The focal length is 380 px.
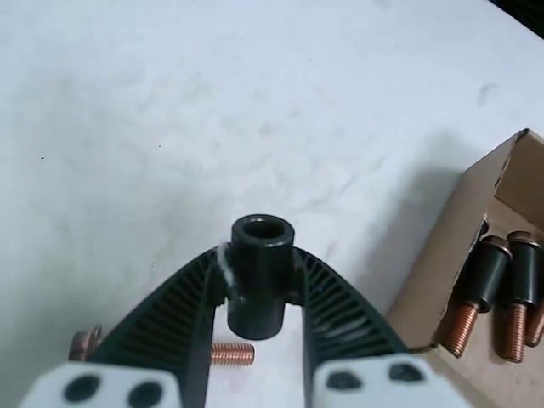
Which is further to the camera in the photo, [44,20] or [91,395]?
[44,20]

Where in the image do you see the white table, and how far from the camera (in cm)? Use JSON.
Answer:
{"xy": [171, 127], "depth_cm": 23.7}

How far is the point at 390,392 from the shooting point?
0.07 meters

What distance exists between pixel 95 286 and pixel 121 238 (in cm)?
2.8

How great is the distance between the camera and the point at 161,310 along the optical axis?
10.1 cm

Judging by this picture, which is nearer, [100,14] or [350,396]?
[350,396]

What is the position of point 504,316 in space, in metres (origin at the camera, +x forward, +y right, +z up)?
(0.230, 0.134, -0.067)

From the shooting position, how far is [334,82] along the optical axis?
0.947 ft

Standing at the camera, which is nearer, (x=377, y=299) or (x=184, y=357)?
(x=184, y=357)

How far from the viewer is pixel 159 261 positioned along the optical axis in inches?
7.89

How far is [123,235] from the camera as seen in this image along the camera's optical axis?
0.665 ft

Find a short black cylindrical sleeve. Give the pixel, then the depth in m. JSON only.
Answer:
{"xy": [258, 292], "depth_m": 0.125}

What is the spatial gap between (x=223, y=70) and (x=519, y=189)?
0.21m

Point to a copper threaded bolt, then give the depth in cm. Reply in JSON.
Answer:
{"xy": [231, 354], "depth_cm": 18.0}

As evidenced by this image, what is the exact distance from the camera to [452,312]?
0.720ft

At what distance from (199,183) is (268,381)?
114 millimetres

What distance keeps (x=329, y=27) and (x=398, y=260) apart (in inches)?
7.94

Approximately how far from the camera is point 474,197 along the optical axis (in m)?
0.23

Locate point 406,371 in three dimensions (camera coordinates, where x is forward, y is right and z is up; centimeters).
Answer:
(7.9, 2.6, -3.4)

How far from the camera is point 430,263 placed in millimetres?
220
